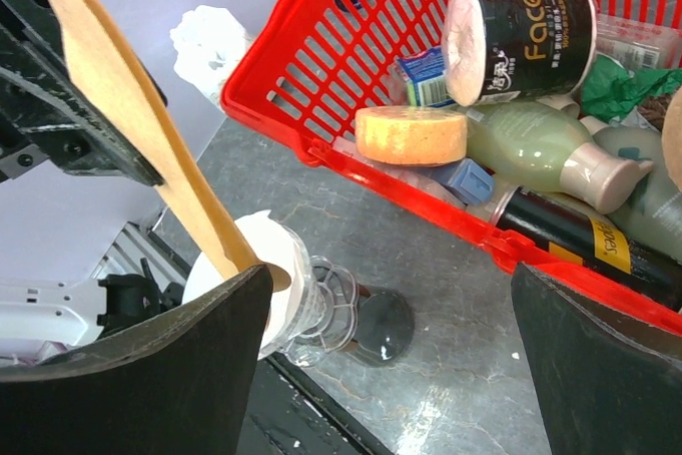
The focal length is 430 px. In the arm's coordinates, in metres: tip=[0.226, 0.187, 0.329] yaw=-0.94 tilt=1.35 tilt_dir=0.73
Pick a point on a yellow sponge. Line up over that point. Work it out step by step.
Yellow sponge: pixel (411, 134)
Where the gripper would land: (536, 371)
Gap right in the image ~ -0.050 m
Gap up in the image ~ 0.177 m
Image right, in the arm's axes = (cos(yaw), sin(yaw)) = (cos(-0.94), sin(-0.94)) = (0.590, -0.808)
Image up, in the arm's axes = (-sin(yaw), cos(yaw)) = (0.808, 0.590)
Move = gap right * image right + gap up * image up = -0.050 * (0.590, -0.808) + 0.177 * (0.808, 0.590) = (0.114, 0.145) m
Goal = tip + move = (0.226, 0.187) + (0.114, 0.145) = (0.340, 0.332) m
Distance to move = sqrt(0.114**2 + 0.145**2) = 0.184 m
Lined up to begin with (within 0.02 m)? 0.184 >= 0.02, so no
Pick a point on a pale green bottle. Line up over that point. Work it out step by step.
Pale green bottle: pixel (534, 152)
Where the gripper would land: (536, 371)
Gap right in the image ~ 0.040 m
Gap up in the image ~ 0.170 m
Image right, in the arm's axes = (cos(yaw), sin(yaw)) = (cos(-0.94), sin(-0.94)) = (0.590, -0.808)
Image up, in the arm's axes = (-sin(yaw), cos(yaw)) = (0.808, 0.590)
Move = gap right * image right + gap up * image up = 0.040 * (0.590, -0.808) + 0.170 * (0.808, 0.590) = (0.161, 0.068) m
Goal = tip + move = (0.226, 0.187) + (0.161, 0.068) = (0.387, 0.255) m
Distance to move = sqrt(0.161**2 + 0.068**2) = 0.175 m
Lined up to begin with (within 0.02 m)? 0.175 >= 0.02, so no
